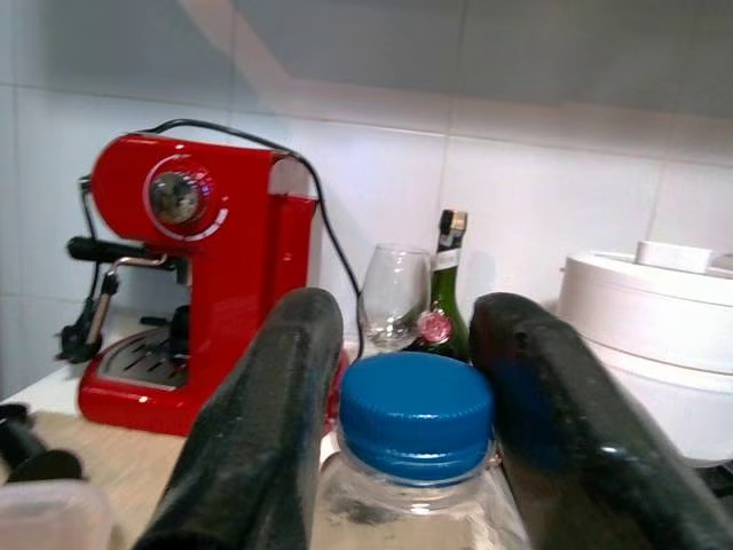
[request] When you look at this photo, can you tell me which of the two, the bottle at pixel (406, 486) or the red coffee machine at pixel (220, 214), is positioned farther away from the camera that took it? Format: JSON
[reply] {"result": "red coffee machine"}
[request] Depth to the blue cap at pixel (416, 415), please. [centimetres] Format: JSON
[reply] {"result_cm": 7.5}
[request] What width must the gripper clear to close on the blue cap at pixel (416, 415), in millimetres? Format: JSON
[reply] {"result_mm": 26}
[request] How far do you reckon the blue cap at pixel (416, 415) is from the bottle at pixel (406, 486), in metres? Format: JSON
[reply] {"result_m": 0.012}
